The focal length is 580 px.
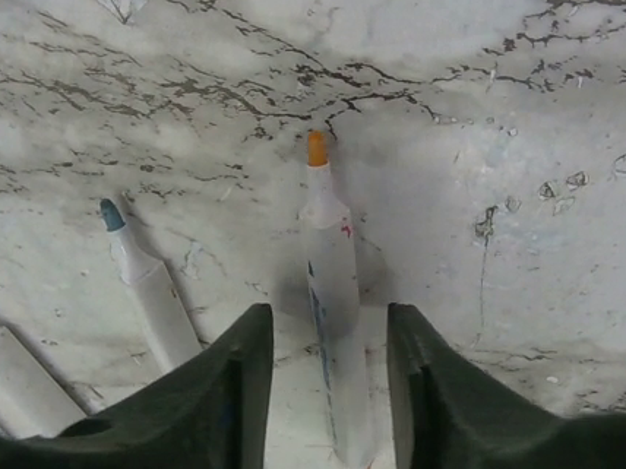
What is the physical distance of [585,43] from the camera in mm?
120

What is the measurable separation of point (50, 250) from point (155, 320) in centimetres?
3.3

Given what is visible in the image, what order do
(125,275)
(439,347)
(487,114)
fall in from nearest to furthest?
1. (439,347)
2. (487,114)
3. (125,275)

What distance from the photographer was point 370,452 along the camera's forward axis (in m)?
0.181

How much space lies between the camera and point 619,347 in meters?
0.158

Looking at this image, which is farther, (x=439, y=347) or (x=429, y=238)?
(x=429, y=238)

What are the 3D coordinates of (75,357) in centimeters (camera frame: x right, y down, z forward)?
(-7.0, 3.6, 17.4)

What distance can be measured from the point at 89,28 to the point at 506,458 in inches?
4.81

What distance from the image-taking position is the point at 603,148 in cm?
13.1

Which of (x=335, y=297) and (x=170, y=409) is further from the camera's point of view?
(x=335, y=297)

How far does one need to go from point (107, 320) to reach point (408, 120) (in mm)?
100

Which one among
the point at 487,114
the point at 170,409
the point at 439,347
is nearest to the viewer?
the point at 170,409

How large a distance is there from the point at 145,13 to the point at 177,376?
0.252ft

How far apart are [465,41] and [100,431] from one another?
10.2cm

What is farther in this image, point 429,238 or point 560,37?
point 429,238

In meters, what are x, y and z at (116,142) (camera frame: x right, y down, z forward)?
(-0.046, -0.022, 0.140)

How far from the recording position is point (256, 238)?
0.492ft

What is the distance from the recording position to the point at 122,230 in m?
0.145

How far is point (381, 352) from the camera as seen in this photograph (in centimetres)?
16.5

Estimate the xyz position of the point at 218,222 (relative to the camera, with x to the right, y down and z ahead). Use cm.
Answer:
(-2.4, -0.3, 14.8)

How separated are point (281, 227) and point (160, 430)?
0.081 meters

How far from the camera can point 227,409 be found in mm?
93

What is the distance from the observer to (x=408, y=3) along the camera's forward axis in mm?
120
